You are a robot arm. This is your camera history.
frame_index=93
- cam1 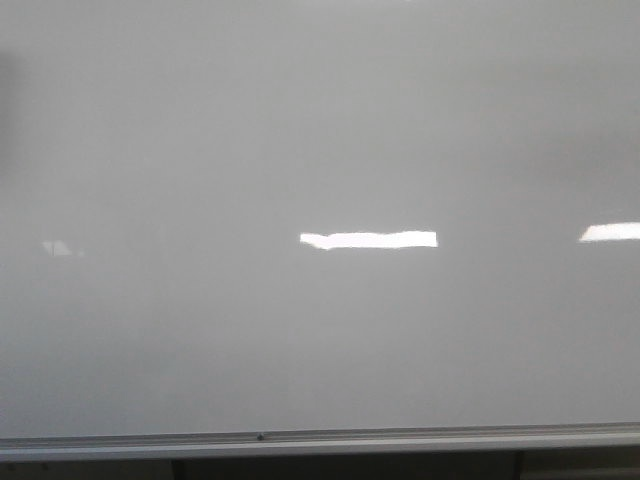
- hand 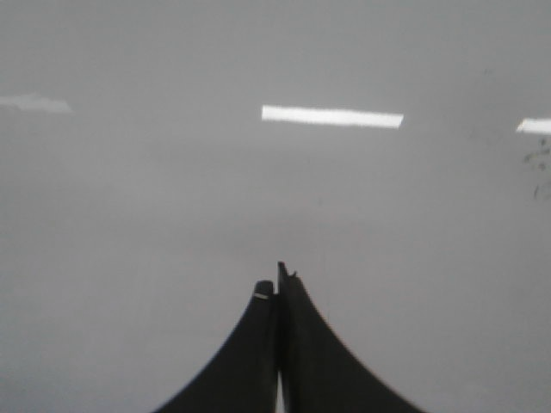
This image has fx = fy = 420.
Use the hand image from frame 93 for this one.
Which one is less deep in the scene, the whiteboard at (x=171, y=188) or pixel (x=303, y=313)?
Pixel (x=303, y=313), by the look of it.
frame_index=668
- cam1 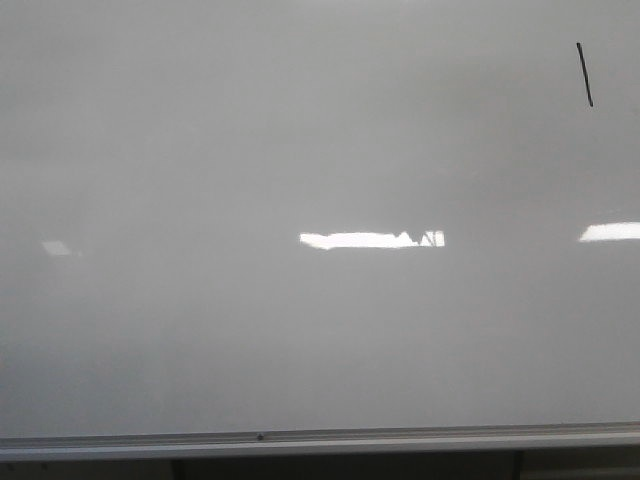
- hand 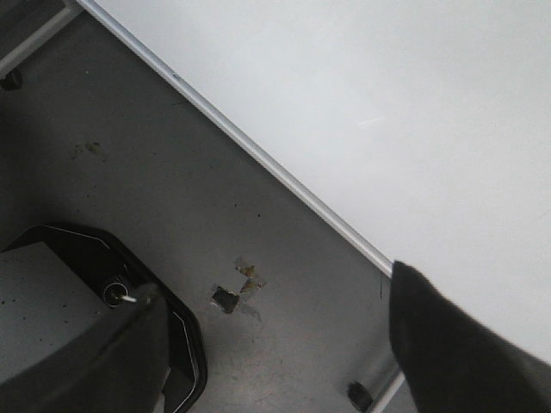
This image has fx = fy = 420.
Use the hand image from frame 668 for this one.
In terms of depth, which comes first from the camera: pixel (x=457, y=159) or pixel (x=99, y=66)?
Pixel (x=457, y=159) is closer to the camera.
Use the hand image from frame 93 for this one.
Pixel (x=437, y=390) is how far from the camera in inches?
Roughly 16.1 inches.
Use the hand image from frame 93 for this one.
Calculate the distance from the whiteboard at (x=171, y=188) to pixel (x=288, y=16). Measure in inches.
~7.1 inches
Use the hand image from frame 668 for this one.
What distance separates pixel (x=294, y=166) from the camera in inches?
The depth is 17.5 inches.
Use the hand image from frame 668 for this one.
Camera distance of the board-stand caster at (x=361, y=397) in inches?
I'd estimate 40.0 inches.
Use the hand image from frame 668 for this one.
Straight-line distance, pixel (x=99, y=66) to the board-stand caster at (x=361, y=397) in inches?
Looks like 42.6 inches.
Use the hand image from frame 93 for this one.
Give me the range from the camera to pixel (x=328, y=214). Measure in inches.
I'd estimate 15.2 inches.
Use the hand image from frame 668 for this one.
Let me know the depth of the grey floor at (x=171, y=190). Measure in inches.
The camera is 43.5 inches from the grey floor at (x=171, y=190).
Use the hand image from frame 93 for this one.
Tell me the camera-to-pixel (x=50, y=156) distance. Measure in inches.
The camera is 15.3 inches from pixel (x=50, y=156).
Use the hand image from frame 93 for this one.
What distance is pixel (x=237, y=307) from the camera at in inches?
15.9 inches from the camera.
